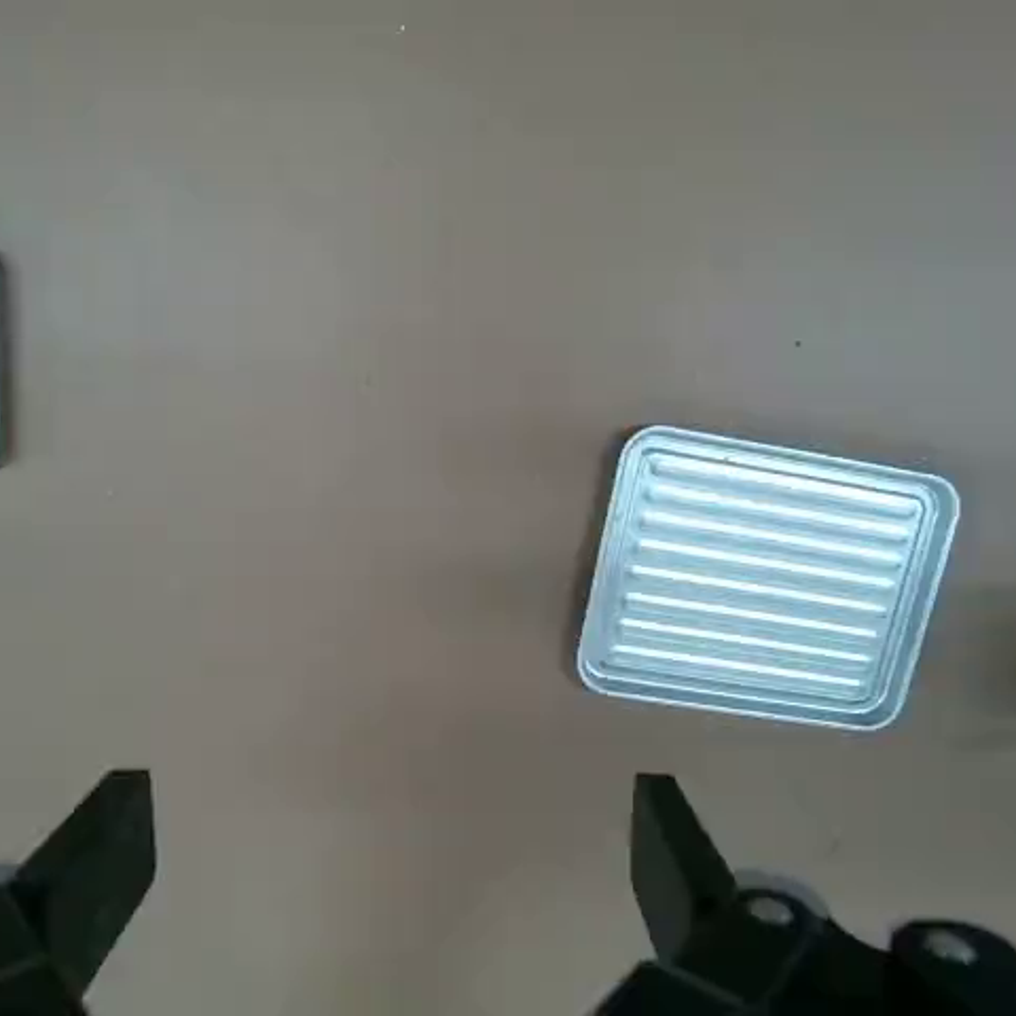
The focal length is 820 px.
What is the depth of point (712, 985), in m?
0.08
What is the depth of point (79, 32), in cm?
50.3
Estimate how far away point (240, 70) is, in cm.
51.4
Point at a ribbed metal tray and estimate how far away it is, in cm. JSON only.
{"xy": [765, 581], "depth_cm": 60.2}
